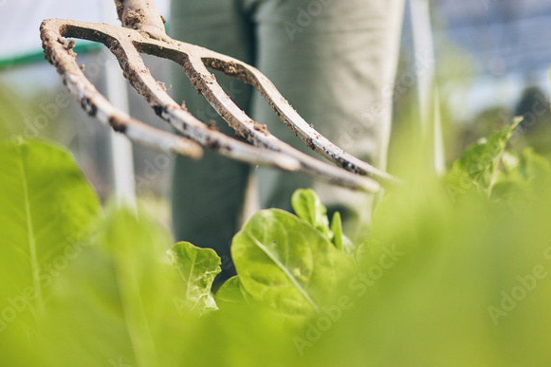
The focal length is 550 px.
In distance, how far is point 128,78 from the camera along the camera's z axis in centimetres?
33

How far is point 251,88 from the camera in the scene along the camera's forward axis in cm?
86

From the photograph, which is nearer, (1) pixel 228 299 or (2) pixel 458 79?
(1) pixel 228 299

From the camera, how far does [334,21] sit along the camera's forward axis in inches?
32.1

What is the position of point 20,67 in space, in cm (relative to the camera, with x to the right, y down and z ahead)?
(-200, -90, 420)

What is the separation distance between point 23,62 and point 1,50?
0.24 m

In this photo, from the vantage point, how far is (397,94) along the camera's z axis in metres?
2.57

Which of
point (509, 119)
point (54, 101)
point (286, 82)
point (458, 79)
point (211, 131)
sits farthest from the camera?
point (54, 101)

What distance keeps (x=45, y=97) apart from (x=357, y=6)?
3583 mm

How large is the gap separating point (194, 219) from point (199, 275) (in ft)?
2.03

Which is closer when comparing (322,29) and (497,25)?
(322,29)

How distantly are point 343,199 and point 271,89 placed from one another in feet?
1.42

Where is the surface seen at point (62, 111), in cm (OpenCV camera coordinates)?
(-163, -55, 414)

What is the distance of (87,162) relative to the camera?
4.36 metres

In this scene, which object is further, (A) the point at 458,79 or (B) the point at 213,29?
(B) the point at 213,29

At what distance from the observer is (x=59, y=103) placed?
373 centimetres

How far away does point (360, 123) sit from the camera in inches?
33.3

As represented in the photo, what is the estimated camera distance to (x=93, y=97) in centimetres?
25

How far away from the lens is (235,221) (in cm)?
90

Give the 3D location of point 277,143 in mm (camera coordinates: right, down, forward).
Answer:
(1, -21, 280)

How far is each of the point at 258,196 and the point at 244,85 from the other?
7.3 inches

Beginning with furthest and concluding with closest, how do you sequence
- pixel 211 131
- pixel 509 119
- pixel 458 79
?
pixel 509 119
pixel 458 79
pixel 211 131

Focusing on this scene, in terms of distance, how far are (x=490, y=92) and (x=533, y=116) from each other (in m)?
0.81
